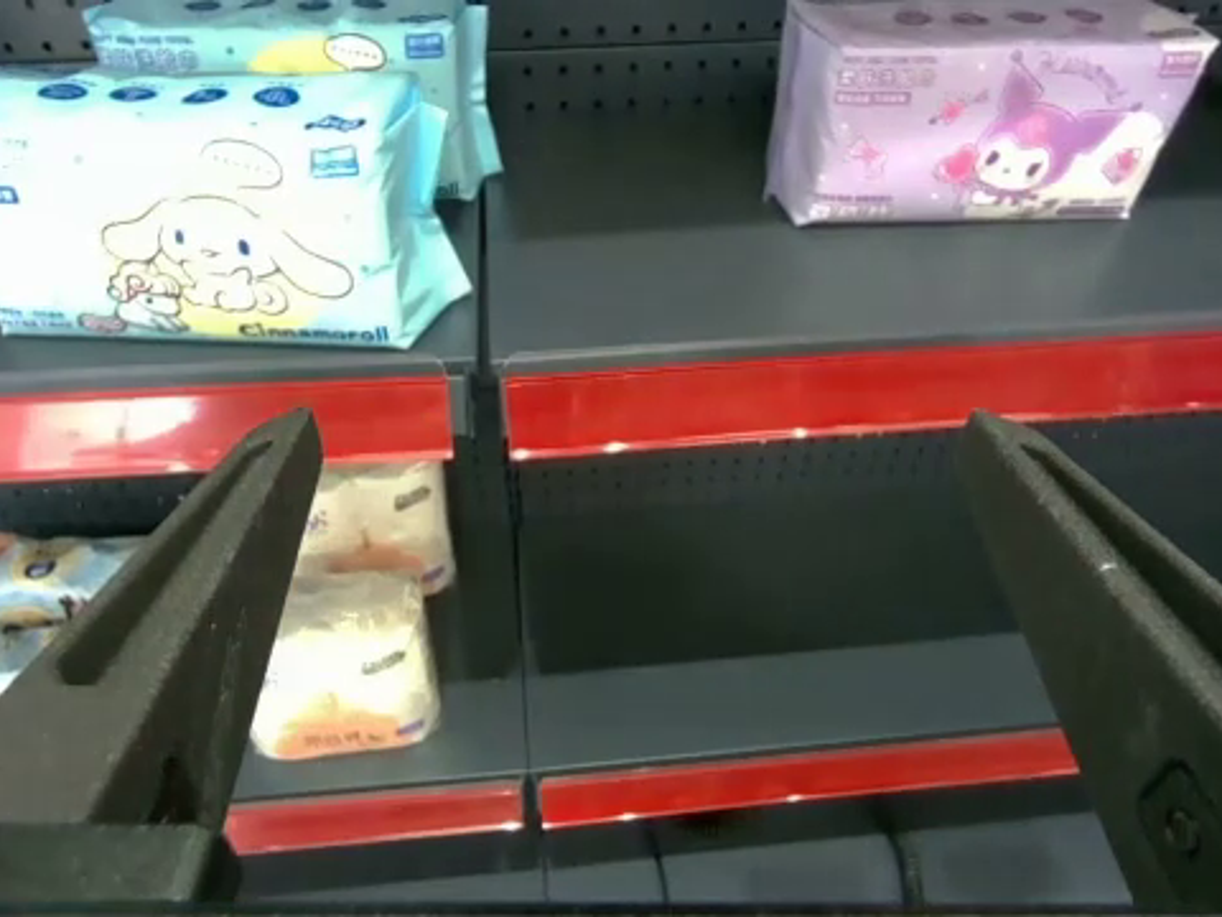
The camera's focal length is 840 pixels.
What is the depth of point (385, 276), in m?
0.37
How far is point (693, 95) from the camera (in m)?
0.61
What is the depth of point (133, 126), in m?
0.35
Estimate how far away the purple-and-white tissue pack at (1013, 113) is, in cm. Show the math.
Actual size ≈ 21.3 cm
Endpoints: (775, 113), (1179, 113)
Size in the image = 1179 - 775 = 404 px
Distance = focal length × actual size / size in the image = 840 × 21.3 / 404 = 44.3 cm
